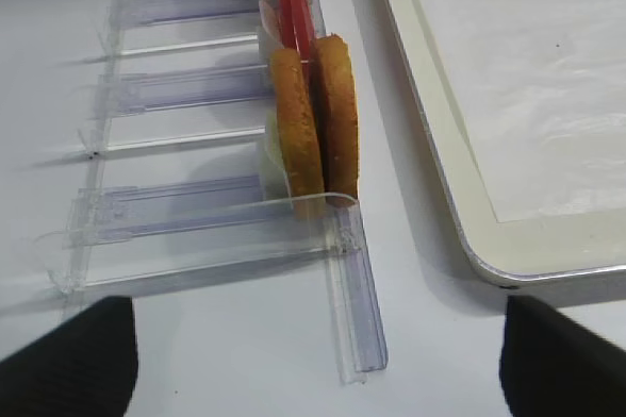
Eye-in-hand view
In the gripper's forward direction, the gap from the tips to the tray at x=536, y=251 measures one hundred seventy-eight millimetres.
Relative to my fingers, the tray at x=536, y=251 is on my right.
